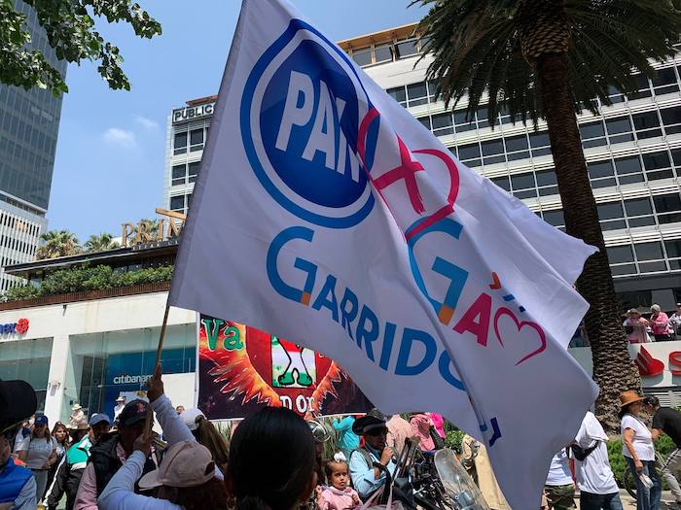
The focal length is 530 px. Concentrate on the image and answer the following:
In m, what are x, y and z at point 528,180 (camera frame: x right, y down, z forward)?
(13.35, -5.31, 37.50)

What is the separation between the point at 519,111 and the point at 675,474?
1325 centimetres

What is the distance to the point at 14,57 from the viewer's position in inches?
229

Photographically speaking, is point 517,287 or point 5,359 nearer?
point 517,287

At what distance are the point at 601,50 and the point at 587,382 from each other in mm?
14121

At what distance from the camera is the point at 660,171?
3444 centimetres

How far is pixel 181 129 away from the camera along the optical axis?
5200 cm

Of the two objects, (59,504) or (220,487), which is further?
(59,504)

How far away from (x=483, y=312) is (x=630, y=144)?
38414 mm

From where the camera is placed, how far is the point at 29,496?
274cm

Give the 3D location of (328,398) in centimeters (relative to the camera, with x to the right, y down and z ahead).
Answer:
(-24, 283, 1041)

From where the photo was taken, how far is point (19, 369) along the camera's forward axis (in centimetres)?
2667

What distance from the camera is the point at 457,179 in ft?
11.2

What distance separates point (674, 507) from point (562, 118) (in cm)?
845

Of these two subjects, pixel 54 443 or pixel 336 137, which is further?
pixel 54 443

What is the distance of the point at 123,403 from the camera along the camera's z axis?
15.4 m

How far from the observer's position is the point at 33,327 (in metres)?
27.2

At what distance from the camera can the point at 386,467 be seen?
14.4 feet

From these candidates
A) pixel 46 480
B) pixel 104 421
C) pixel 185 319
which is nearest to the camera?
pixel 104 421

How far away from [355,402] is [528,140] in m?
31.9

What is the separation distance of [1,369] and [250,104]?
98.6 feet

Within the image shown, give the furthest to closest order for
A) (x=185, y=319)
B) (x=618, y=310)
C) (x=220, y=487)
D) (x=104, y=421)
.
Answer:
(x=185, y=319) > (x=618, y=310) > (x=104, y=421) > (x=220, y=487)

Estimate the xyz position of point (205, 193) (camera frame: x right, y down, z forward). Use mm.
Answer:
(-704, -320, 2764)
